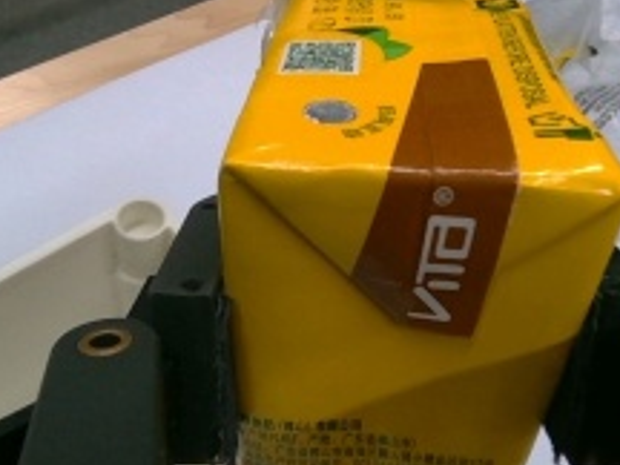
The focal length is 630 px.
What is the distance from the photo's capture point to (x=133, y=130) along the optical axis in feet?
1.142

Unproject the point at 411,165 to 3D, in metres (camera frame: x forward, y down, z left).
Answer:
(0.064, -0.007, -0.010)

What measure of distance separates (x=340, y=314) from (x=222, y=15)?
1.378 ft

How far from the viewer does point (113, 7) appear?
1478mm

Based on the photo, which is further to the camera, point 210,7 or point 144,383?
point 210,7

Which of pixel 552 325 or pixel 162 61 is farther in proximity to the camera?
pixel 162 61

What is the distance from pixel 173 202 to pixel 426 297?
266mm

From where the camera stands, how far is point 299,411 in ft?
0.279

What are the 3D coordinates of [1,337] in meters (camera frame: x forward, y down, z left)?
(0.215, 0.036, 0.107)

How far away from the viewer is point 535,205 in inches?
2.53

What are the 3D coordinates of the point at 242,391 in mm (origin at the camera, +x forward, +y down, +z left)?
(85, 22, 9)

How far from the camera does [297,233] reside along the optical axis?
6.8 centimetres

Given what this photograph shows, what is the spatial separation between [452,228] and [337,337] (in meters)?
0.020

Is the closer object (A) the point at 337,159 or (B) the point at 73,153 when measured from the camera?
(A) the point at 337,159

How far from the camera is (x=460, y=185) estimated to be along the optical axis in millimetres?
63

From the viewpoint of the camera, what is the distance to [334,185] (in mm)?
64

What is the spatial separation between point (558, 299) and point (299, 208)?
3.1cm

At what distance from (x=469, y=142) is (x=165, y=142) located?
298 mm

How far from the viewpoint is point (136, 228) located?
0.711ft

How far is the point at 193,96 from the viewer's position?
14.65 inches

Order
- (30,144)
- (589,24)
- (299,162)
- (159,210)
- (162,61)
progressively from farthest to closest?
(589,24), (162,61), (30,144), (159,210), (299,162)

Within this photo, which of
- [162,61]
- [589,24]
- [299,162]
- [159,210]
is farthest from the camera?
[589,24]

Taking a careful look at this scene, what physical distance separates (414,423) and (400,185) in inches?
1.46
